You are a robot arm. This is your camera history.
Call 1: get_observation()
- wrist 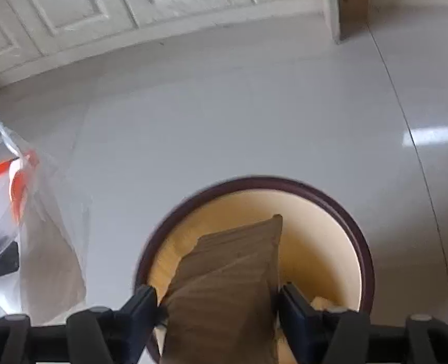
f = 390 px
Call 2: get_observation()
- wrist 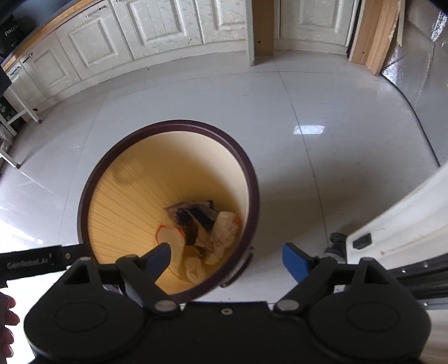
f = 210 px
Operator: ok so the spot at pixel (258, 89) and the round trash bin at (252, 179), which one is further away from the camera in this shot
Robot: the spot at pixel (258, 89)
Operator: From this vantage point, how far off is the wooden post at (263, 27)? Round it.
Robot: 62 centimetres
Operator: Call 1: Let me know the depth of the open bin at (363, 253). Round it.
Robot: 35 centimetres
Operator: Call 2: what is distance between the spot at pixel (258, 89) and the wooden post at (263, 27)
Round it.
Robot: 30 centimetres
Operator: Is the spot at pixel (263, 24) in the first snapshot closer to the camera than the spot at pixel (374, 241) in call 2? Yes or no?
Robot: no
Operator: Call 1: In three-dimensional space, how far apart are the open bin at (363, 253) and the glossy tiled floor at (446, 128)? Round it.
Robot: 51 centimetres
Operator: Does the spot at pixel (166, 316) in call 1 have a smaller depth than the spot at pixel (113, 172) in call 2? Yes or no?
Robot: yes
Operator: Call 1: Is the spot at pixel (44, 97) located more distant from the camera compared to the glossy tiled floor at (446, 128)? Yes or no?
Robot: yes
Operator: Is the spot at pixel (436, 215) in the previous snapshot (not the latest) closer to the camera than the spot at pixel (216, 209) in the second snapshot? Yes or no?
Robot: no
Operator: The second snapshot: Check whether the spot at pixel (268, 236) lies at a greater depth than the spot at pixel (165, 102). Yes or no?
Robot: no
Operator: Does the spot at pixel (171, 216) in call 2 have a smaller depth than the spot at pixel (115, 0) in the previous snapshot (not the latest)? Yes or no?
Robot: yes
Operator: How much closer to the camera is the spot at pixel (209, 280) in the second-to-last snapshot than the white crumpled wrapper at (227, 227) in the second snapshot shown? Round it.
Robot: 28 centimetres
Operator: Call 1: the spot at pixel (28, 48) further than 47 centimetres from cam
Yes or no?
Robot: yes
